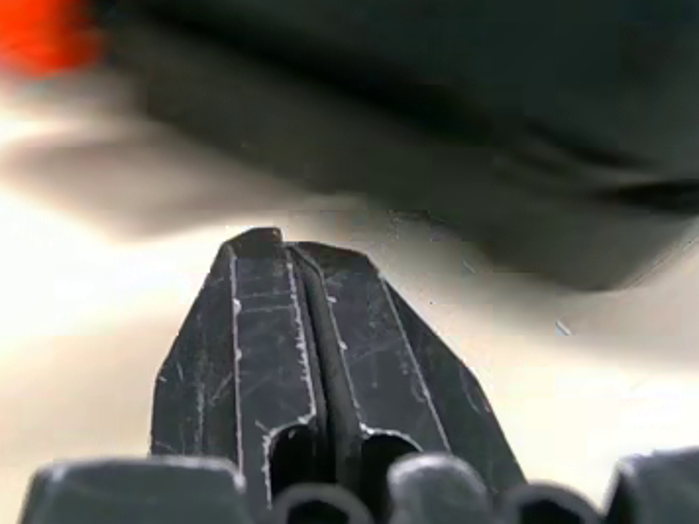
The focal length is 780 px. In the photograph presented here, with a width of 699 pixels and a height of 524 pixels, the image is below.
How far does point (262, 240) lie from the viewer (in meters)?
0.09

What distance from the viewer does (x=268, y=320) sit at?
0.07 meters

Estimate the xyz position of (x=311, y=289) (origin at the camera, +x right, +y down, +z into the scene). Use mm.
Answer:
(-4, 3, 80)

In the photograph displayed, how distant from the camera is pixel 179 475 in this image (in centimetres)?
5.2

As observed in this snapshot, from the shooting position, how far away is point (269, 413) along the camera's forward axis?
0.06 meters

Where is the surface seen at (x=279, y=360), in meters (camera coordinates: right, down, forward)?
(-0.006, 0.009, 0.069)

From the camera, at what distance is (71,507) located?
48mm

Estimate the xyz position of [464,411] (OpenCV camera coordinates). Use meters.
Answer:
(0.009, 0.012, 0.067)

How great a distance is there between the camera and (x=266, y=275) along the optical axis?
8.0 centimetres

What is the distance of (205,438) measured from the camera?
6.2cm

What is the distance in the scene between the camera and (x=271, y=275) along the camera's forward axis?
3.14 inches

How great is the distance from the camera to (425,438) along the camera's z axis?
0.06 metres
